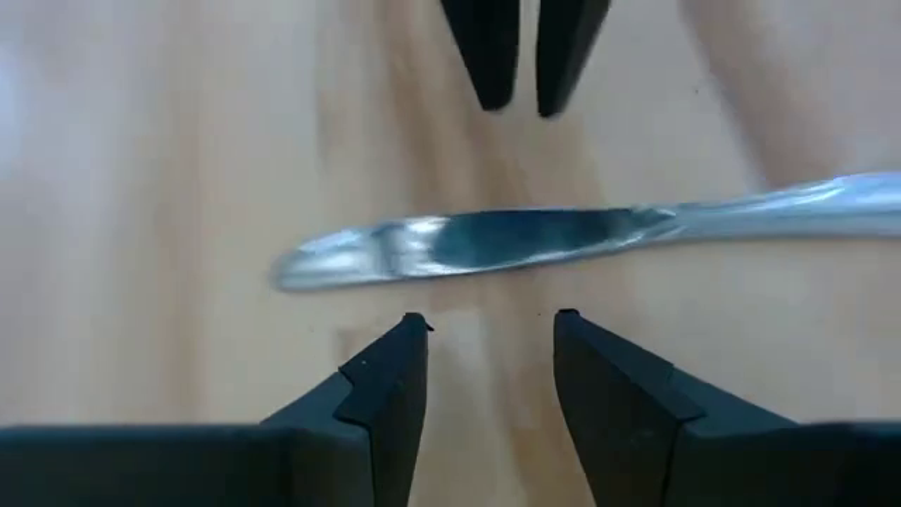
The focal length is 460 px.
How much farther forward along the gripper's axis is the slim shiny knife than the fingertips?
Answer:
0.035 m.
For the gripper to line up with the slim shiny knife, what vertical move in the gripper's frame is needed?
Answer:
0.011 m up.
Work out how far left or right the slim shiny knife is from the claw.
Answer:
0.019 m to the left.
